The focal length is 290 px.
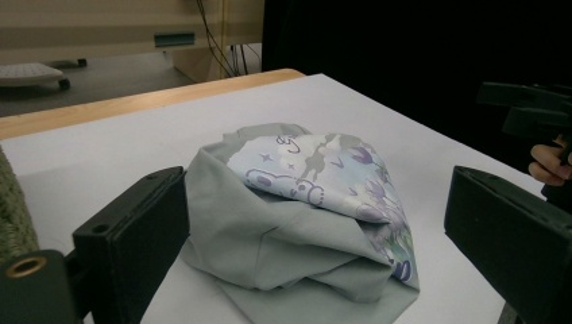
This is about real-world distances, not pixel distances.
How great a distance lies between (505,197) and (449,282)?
0.264 metres

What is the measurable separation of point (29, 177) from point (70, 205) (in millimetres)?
69

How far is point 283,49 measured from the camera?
4.174 ft

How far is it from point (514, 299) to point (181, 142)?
0.394m

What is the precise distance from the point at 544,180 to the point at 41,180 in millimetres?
537

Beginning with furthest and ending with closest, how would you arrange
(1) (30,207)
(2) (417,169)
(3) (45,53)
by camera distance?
(3) (45,53) > (2) (417,169) > (1) (30,207)

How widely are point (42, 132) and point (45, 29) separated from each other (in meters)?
1.099

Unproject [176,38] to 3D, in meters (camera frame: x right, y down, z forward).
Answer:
(-0.539, -0.606, 1.427)

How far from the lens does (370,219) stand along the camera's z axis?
236 millimetres

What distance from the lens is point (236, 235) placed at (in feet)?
0.747

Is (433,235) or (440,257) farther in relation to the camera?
(433,235)

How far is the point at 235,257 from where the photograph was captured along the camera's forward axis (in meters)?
0.231

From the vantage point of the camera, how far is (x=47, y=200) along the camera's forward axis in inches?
11.49

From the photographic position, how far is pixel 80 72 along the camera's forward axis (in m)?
1.707

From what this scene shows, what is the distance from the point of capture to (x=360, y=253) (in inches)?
8.69

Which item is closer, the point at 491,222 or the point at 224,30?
the point at 491,222

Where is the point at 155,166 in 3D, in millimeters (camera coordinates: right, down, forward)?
(-159, 5, 356)

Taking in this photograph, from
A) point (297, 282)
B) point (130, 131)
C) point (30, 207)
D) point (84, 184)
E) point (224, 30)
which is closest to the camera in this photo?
point (297, 282)

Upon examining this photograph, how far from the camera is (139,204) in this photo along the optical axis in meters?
0.069

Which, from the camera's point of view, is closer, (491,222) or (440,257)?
(491,222)

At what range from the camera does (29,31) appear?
3.643ft

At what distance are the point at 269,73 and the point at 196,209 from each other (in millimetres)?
526

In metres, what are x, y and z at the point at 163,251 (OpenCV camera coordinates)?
(-0.032, 0.024, 0.077)
